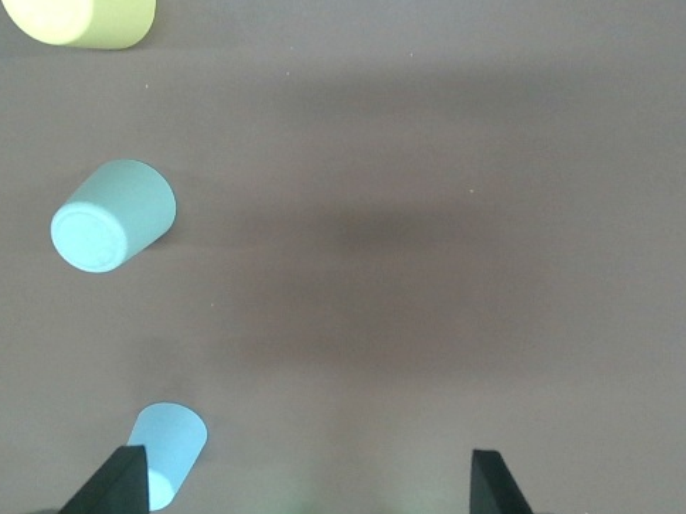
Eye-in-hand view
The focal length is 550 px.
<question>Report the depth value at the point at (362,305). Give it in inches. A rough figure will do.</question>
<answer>20</answer>
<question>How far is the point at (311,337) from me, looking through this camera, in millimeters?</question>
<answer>523</answer>
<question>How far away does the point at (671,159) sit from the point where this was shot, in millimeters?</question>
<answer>431</answer>
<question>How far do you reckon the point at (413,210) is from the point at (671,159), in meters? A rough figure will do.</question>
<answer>0.21</answer>
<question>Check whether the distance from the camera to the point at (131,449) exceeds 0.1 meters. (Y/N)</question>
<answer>Y</answer>
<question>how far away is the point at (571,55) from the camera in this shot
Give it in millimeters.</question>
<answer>403</answer>
